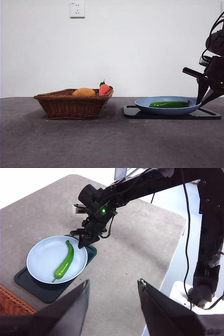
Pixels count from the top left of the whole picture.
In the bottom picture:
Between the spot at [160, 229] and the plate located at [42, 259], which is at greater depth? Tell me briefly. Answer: Probably the spot at [160, 229].
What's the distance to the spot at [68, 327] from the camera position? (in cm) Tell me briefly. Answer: 8.6 cm, roughly.
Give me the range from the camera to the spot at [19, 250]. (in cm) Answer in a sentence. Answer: The depth is 60.0 cm.
